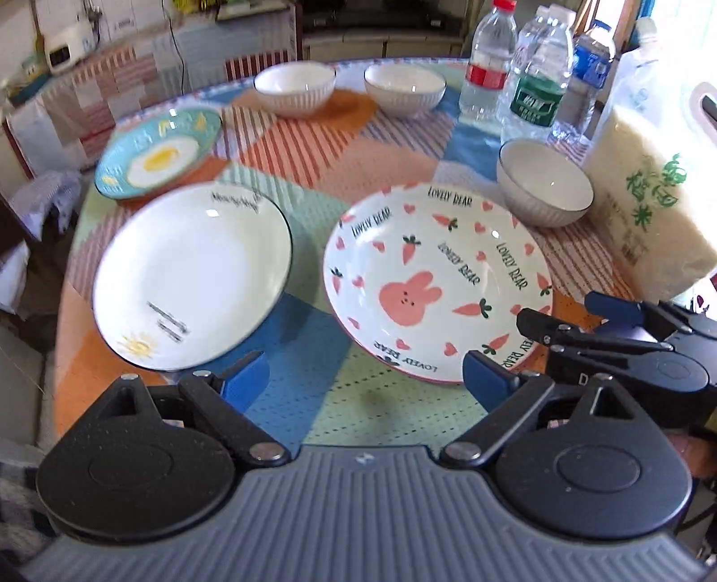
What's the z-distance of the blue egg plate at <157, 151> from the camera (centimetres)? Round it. Approximately 40 cm.
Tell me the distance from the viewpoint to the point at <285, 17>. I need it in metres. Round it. Somewhere near 0.95 m.
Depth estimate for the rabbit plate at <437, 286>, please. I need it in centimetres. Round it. Close to 29 cm.
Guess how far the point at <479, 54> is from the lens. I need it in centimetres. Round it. 38 cm, roughly.
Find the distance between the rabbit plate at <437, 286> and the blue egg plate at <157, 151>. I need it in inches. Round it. Best guess: 17 in.
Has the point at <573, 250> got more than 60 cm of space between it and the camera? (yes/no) No.
